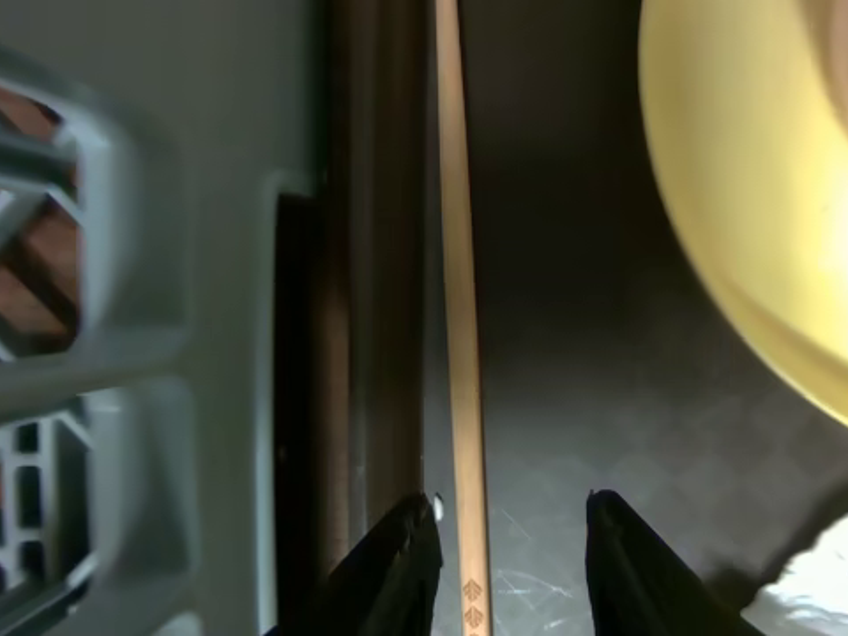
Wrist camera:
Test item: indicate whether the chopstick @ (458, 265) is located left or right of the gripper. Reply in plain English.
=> Aligning the TCP with the chopstick @ (458, 265) requires a shift to the left.
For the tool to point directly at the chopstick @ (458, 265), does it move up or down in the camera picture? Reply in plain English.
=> In this camera frame, the fingers aim at the chopstick @ (458, 265) once they move up.
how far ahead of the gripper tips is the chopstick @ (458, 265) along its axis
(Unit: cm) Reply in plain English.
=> In the gripper's forward direction, the gap from the tips to the chopstick @ (458, 265) measures 6.4 centimetres.
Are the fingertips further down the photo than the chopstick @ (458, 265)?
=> Yes.
